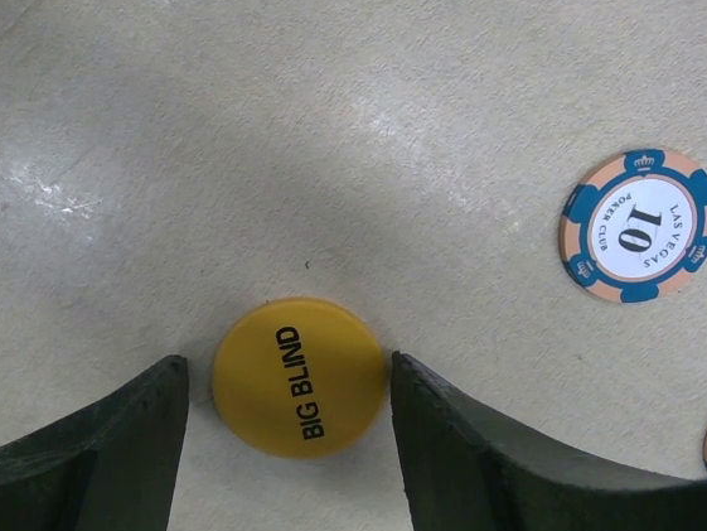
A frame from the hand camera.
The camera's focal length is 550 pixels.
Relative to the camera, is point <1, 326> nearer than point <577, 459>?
Nope
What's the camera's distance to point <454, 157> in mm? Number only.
140
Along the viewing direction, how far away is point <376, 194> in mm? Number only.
141
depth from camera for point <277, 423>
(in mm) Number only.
151
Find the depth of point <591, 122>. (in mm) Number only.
142
